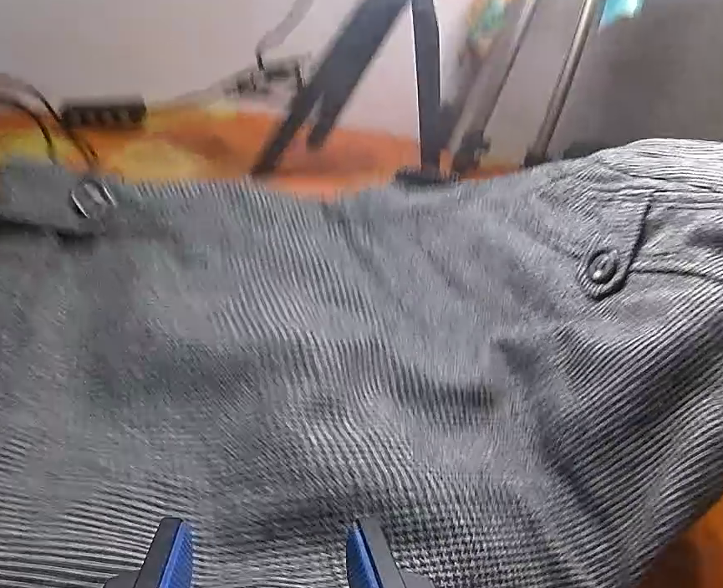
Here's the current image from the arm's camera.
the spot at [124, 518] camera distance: 11.0 cm.
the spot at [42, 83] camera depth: 35.2 cm.
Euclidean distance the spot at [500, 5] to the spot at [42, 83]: 39.1 cm.
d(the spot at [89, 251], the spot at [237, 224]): 7.3 cm.
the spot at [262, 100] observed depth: 44.7 cm.
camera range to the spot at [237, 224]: 24.5 cm.
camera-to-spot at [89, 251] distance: 20.1 cm.
